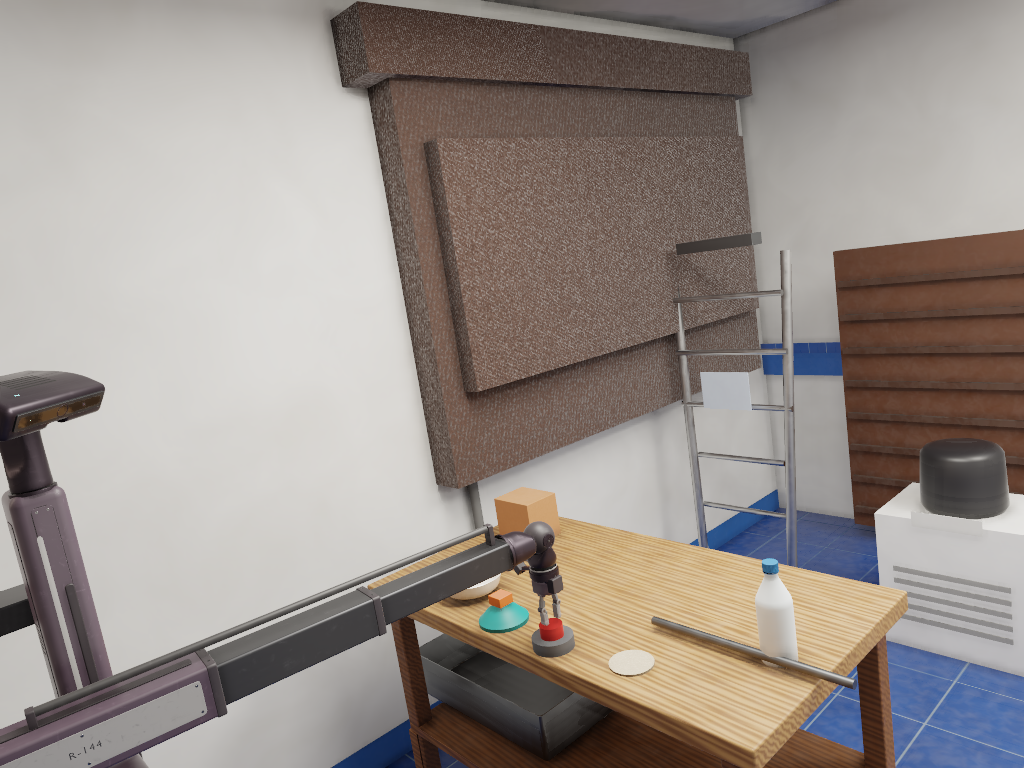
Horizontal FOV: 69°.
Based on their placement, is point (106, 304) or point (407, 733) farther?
point (407, 733)

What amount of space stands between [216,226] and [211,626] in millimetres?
1238

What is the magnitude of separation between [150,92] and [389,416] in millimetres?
1268

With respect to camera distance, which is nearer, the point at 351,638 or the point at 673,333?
the point at 351,638

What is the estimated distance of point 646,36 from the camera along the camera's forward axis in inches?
144.08

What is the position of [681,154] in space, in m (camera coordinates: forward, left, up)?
(3.505, -0.801, 1.084)

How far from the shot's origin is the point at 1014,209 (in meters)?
3.381

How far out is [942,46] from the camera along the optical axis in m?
3.445

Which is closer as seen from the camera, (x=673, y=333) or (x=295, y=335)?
(x=295, y=335)

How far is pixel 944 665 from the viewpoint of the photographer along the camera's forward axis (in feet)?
9.252

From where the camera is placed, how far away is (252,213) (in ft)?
7.742

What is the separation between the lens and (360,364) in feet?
8.632

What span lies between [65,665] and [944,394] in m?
3.617

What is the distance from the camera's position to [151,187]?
215.9cm

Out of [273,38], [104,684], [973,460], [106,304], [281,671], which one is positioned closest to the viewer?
[104,684]

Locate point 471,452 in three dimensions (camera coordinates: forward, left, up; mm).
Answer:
(2797, 153, -258)

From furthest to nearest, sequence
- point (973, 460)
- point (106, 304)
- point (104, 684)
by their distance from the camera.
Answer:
point (973, 460) → point (106, 304) → point (104, 684)

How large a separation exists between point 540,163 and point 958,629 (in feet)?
7.842

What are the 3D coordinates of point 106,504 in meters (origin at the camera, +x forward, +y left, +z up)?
(2.097, 1.147, -0.341)

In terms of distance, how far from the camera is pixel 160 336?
2.184 meters

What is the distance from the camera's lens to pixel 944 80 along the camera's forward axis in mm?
3470

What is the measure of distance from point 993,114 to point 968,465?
1.719 m

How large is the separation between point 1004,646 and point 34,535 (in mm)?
3065
